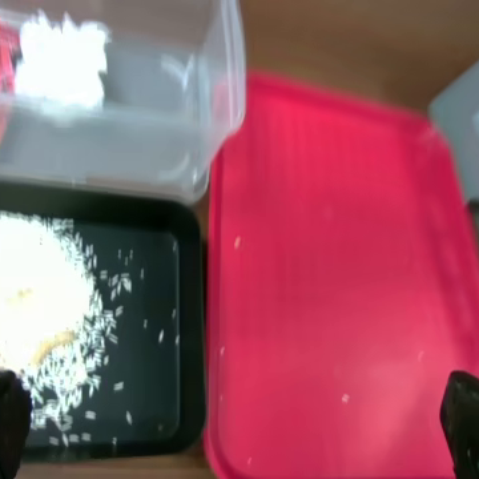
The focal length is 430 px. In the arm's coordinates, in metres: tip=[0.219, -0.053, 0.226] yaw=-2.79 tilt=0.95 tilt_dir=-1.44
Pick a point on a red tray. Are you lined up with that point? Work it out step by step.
Red tray: at (351, 314)
Going straight down, the gripper lands at: (130, 435)
Gap right in the image ≈ 0.187 m
Gap up in the image ≈ 0.105 m
Image right, in the arm's axes = (cos(yaw), sin(yaw)) = (cos(-2.79), sin(-2.79)) = (-0.939, -0.344)
Image up, in the arm's axes = (-sin(yaw), cos(yaw)) = (0.344, -0.939)
Move = gap right × image right + gap up × image up = 0.187 × (-0.939, -0.344) + 0.105 × (0.344, -0.939) = (-0.139, -0.163) m
Goal = tip + move = (0.219, -0.053) + (-0.139, -0.163) = (0.080, -0.216) m
Distance to move = √((-0.139)² + (-0.163)²) = 0.214 m
Lined up (within 0.02 m)? 0.214 ≥ 0.02, so no
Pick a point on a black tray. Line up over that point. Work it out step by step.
Black tray: at (124, 224)
Going straight down, the gripper lands at: (130, 435)
Gap right in the image ≈ -0.024 m
Gap up in the image ≈ 0.161 m
Image right, in the arm's axes = (cos(yaw), sin(yaw)) = (cos(-2.79), sin(-2.79)) = (-0.939, -0.344)
Image up, in the arm's axes = (-sin(yaw), cos(yaw)) = (0.344, -0.939)
Move = gap right × image right + gap up × image up = -0.024 × (-0.939, -0.344) + 0.161 × (0.344, -0.939) = (0.078, -0.143) m
Goal = tip + move = (0.219, -0.053) + (0.078, -0.143) = (0.297, -0.196) m
Distance to move = √(0.078² + (-0.143)²) = 0.163 m
Lined up already (within 0.02 m)? 0.163 ≥ 0.02, so no
